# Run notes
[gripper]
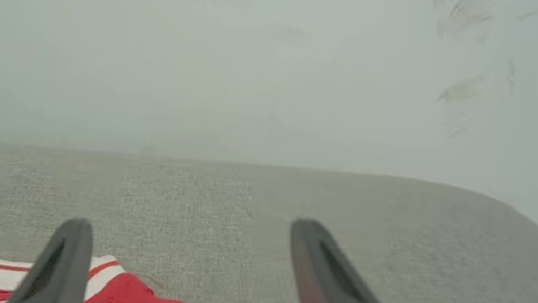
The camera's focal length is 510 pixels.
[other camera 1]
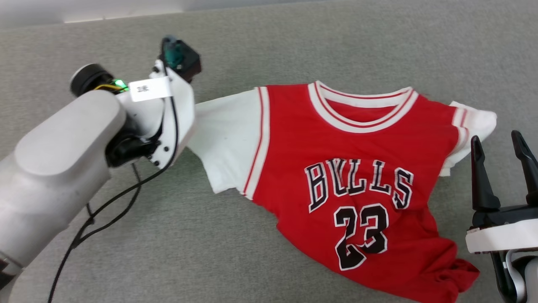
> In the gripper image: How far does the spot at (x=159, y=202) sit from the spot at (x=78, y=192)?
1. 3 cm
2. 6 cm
2
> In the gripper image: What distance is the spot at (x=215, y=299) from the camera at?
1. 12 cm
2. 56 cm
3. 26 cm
3
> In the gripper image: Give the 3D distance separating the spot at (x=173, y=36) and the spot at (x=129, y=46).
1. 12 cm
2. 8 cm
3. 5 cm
3
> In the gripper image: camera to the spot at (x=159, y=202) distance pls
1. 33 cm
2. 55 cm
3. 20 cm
1
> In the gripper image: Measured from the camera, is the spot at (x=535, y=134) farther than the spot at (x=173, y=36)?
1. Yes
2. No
1
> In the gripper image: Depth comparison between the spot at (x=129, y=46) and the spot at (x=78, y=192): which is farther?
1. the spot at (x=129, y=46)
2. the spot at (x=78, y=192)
1
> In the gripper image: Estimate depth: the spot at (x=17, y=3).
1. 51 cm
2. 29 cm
1
